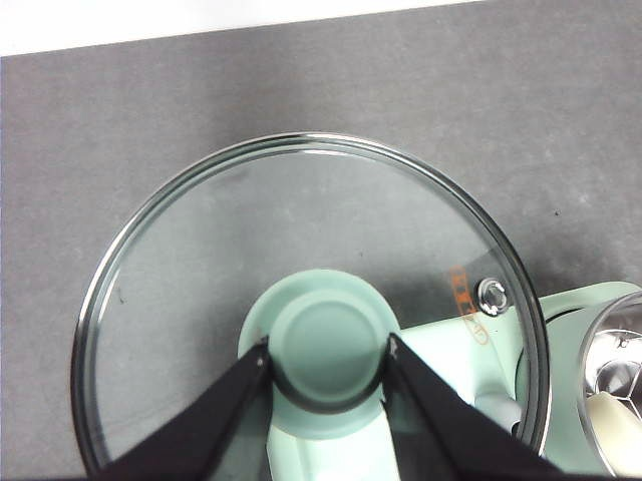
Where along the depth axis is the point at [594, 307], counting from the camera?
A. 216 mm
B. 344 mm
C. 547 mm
B. 344 mm
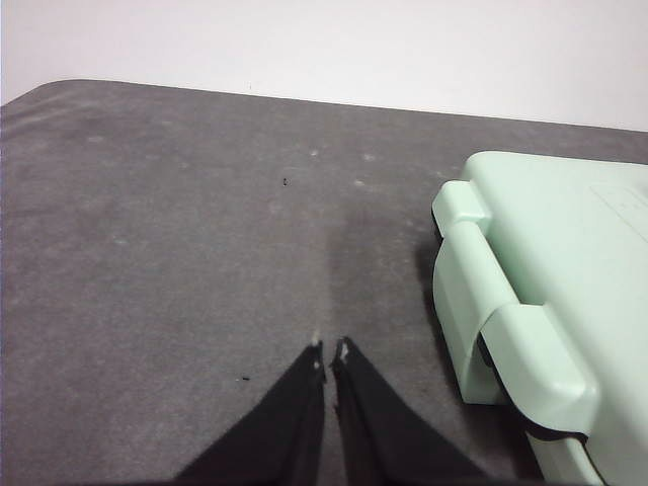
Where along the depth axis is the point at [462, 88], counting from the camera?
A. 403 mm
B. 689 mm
B. 689 mm
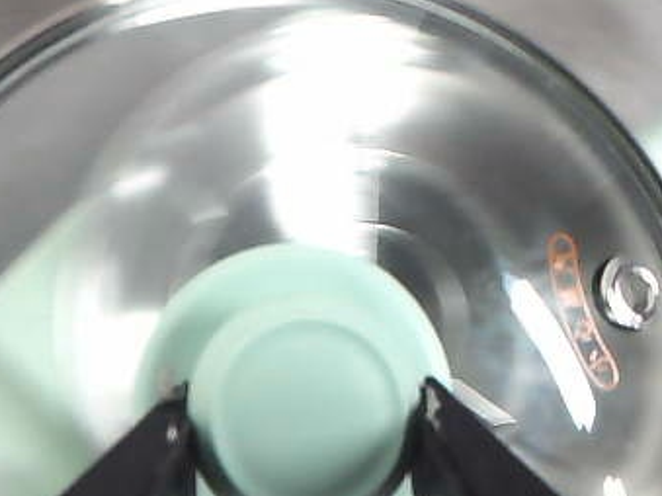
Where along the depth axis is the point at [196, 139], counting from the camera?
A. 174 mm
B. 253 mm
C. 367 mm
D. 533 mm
A. 174 mm
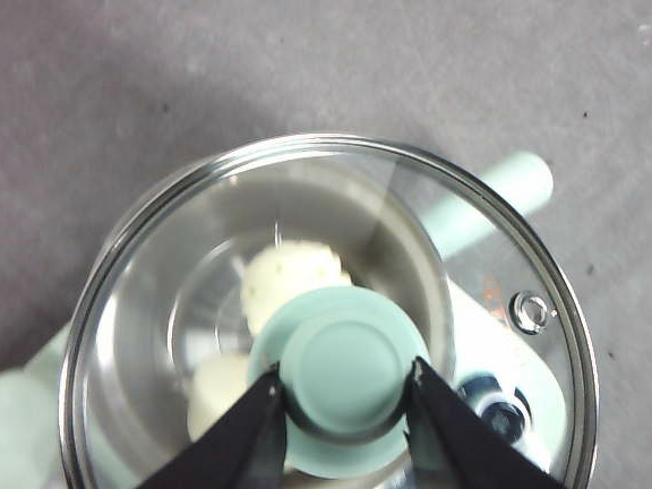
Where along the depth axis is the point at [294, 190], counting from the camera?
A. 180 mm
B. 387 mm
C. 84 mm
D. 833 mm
A. 180 mm
